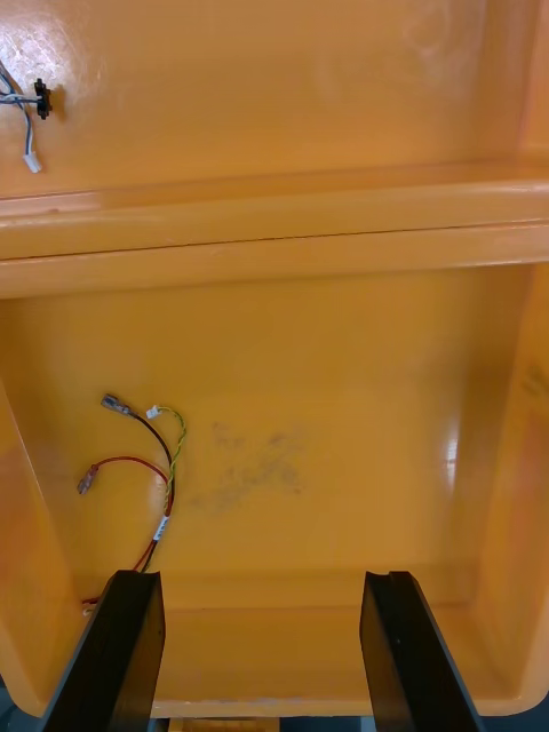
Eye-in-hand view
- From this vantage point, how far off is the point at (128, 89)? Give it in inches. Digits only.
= 8
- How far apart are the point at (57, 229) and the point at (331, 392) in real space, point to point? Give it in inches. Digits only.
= 7
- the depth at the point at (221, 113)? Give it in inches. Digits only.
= 8
